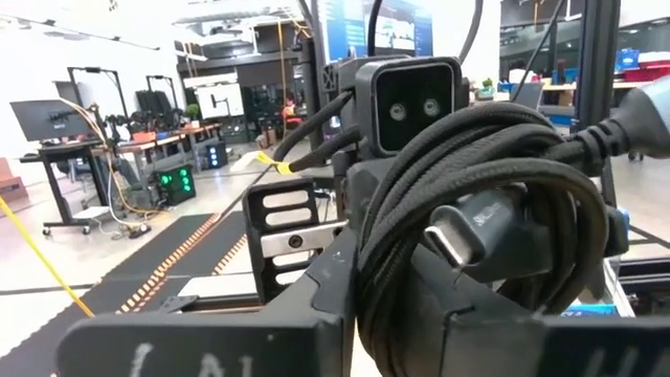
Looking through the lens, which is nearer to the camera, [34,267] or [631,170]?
[34,267]

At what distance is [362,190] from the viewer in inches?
5.77

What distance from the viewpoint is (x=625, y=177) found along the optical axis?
3.63 m

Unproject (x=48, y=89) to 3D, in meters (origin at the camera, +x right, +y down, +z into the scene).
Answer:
(-3.697, -1.310, 4.290)

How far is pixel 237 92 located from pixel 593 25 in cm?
576.6

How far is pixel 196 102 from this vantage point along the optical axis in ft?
18.23

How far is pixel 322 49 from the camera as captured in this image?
87.7cm

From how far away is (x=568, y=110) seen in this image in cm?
441.5

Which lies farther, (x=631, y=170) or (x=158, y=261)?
(x=631, y=170)

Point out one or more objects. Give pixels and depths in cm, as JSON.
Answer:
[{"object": "coil", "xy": [377, 262], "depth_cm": 8.5}]

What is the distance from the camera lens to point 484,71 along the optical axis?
208.05 inches

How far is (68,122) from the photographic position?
3.64m

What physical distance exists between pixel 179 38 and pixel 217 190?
2.58 metres

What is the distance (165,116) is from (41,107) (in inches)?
68.17

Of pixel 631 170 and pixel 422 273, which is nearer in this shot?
pixel 422 273

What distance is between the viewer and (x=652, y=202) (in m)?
2.95

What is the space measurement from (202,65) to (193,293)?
5.69 metres

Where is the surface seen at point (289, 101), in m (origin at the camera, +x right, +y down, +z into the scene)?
(-0.837, -1.577, 5.883)
